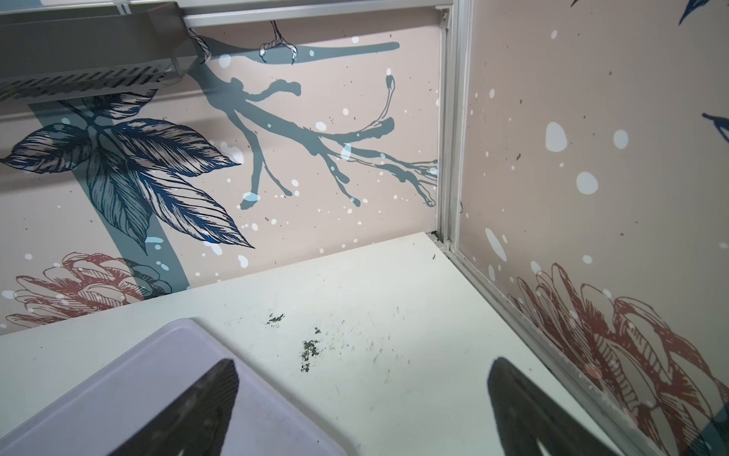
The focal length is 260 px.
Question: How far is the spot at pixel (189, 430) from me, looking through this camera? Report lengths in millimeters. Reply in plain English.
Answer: The distance from the camera to the spot at pixel (189, 430) is 69 millimetres.

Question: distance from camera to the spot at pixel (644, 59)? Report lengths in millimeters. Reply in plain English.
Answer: The range from the camera to the spot at pixel (644, 59) is 211 millimetres.

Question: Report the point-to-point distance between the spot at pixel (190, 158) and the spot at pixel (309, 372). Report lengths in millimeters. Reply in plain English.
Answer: The spot at pixel (309, 372) lies at a distance from the spot at pixel (190, 158) of about 389 millimetres.

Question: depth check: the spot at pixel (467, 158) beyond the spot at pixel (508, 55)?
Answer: yes

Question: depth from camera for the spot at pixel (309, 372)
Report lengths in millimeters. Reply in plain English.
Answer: In camera coordinates, the spot at pixel (309, 372) has a depth of 338 millimetres.

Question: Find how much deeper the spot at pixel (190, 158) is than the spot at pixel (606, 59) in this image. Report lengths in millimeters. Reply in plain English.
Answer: Depth-wise, the spot at pixel (190, 158) exceeds the spot at pixel (606, 59) by 212 millimetres.

